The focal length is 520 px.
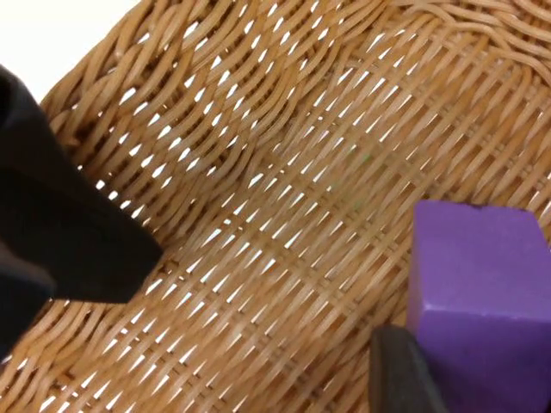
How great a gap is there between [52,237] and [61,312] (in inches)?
1.73

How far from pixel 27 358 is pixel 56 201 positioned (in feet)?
0.219

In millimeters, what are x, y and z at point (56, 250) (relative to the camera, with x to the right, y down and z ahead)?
(-60, 8, 144)

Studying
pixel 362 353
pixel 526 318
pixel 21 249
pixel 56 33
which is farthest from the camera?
pixel 56 33

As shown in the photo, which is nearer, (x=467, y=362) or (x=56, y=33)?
(x=467, y=362)

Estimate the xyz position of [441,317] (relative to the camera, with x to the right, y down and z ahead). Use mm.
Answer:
(33, 19, 105)

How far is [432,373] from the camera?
11.3 cm

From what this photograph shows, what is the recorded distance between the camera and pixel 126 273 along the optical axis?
163 millimetres

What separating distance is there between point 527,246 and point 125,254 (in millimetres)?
111

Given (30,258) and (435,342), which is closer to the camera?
(435,342)

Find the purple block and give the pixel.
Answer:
(483,300)

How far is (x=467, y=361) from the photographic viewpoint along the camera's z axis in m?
0.110

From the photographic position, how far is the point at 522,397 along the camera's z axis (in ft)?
0.383

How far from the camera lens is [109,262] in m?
0.157

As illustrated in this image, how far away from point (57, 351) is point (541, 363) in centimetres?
14.7

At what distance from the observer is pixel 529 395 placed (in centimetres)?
11.7

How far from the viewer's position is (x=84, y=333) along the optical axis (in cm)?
18.4

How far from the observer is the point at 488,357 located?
10.9 centimetres

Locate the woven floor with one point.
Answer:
(285,223)
